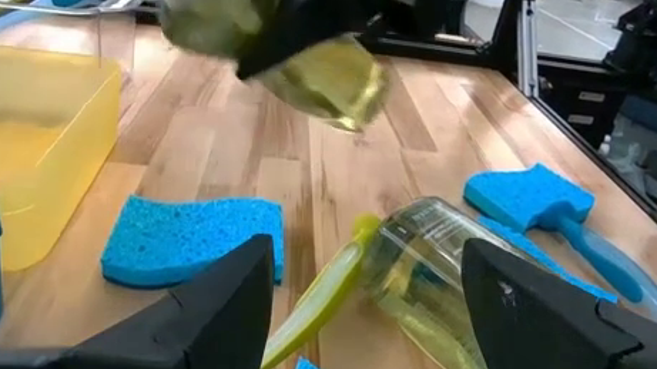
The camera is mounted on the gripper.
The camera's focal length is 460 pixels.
Query: How far are the gripper fingertips from the yellow-green brush handle? Tell me briefly.
Result: My estimate: 18.2 cm.
